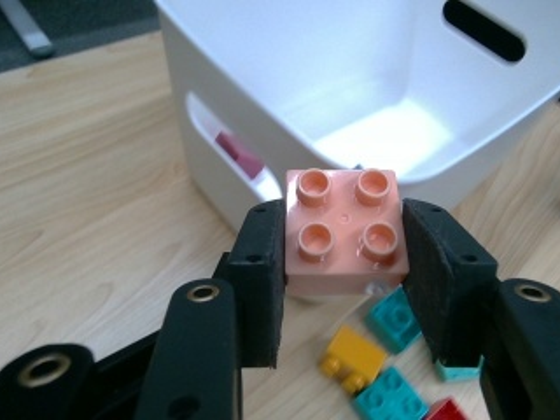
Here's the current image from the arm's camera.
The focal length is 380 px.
As the crow flies, the peach brick at (343, 231) to the spot at (494, 149) is 13.4 centimeters.
The white bin at (424, 83) is more remote from the camera than the peach brick at (343, 231) by 26.5 centimeters.
The camera is separated from the spot at (182, 249) by 27.5 centimeters.
The estimated depth of the spot at (361, 368) from the camera is 21.1 centimeters.
In this image, the depth of the spot at (494, 149) is roughly 19.0 centimeters.
Between the spot at (552, 49) and the spot at (30, 63), the object deeper in the scene is the spot at (30, 63).
